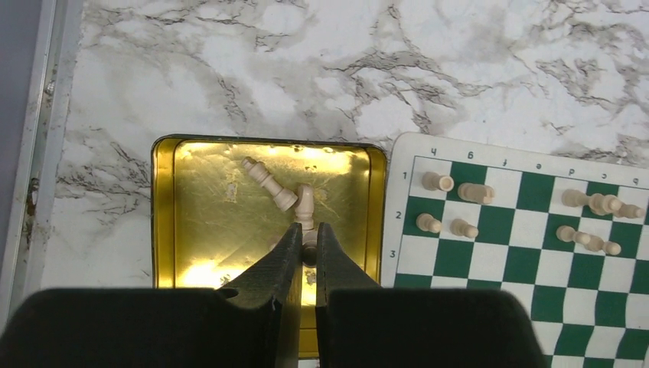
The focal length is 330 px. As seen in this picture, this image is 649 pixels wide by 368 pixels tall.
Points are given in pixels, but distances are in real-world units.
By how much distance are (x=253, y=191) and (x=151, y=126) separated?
0.332 ft

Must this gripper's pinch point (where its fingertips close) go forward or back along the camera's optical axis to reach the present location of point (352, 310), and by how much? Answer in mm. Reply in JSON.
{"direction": "back", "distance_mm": 116}

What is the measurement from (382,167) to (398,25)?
0.424 ft

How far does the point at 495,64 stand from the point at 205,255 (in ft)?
1.043

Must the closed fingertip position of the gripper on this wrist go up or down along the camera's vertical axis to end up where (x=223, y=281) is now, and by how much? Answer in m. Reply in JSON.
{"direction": "down", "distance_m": 0.064}

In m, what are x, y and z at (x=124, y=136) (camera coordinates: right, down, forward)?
(-0.170, -0.043, 0.276)

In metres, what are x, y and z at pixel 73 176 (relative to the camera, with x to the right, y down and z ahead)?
(-0.212, -0.009, 0.273)

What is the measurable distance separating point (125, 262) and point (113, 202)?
5.3 cm

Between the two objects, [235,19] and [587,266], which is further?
[587,266]

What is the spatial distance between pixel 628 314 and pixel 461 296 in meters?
0.459

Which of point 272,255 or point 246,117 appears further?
point 246,117

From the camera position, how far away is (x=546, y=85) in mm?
318

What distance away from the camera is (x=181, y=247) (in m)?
0.284

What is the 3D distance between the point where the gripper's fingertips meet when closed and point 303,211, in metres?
0.131

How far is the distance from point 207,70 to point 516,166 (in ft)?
0.981

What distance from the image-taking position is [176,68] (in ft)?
0.905

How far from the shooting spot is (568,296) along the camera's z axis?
34.0cm

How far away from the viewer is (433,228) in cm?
28.8

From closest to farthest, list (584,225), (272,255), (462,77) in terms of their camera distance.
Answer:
(272,255) < (462,77) < (584,225)

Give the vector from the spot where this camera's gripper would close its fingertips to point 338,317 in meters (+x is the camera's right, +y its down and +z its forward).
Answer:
(0.008, -0.005, -0.114)

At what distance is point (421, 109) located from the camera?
30.5cm

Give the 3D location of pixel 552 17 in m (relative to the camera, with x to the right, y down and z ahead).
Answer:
(0.214, -0.163, 0.313)

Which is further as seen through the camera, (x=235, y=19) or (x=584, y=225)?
(x=584, y=225)

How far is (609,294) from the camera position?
0.346 m

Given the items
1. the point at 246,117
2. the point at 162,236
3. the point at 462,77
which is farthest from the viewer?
the point at 462,77

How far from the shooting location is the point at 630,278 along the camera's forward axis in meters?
0.347

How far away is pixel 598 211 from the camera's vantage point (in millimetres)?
324
